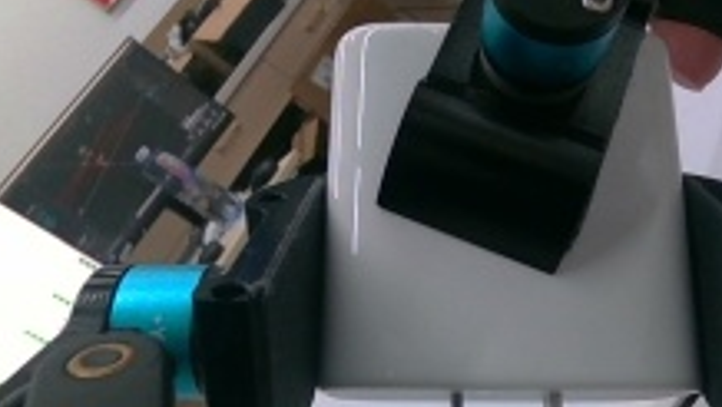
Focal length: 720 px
How far does the camera sit from pixel [117, 223]? -> around 1.785 meters
I want to know how far pixel [256, 14] is from the camera. -> around 2.569 meters
Could you estimate how far pixel [399, 190] is from the camera? -> around 0.095 meters
Report the depth value at pixel [167, 309]. -> around 0.084 meters
depth of pixel [220, 306] -> around 0.074 meters
How far is pixel [664, 332] from where the picture was taken? -> around 0.089 meters
Pixel [657, 302] — depth? -> around 0.091 meters
